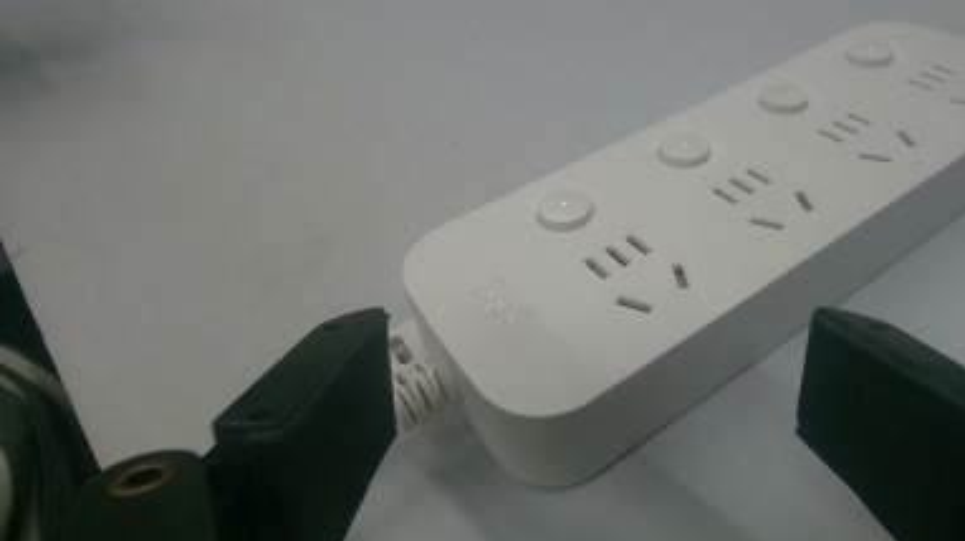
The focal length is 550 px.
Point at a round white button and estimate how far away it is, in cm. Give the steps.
Location: (567, 208)
Edge pixels: (539, 211), (592, 211)
Apparent size = 592 − 539 = 53 px
Real size ≈ 1.4 cm
Depth = focal length × real size ÷ apparent size = 550 × 1.4 ÷ 53 = 14.5 cm
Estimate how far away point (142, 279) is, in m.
0.19
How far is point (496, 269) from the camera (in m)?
0.13
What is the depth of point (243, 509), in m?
0.06
